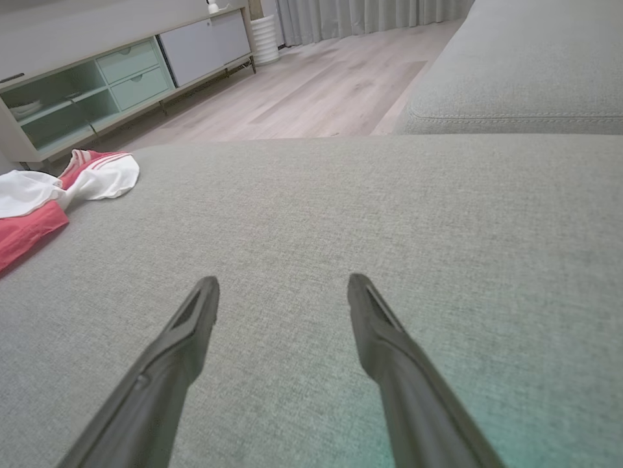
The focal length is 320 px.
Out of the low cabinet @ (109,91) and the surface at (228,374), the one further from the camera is the low cabinet @ (109,91).
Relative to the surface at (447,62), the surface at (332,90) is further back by one thousand three hundred twenty-two millimetres.
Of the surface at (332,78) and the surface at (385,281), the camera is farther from the surface at (332,78).
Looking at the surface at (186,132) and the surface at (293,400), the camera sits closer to the surface at (293,400).
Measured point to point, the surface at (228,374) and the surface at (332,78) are two thousand two hundred eighty millimetres apart.
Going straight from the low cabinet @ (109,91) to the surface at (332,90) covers one thousand two hundred seventy-nine millimetres.
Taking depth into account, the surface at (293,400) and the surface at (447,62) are six hundred fifty-three millimetres apart.
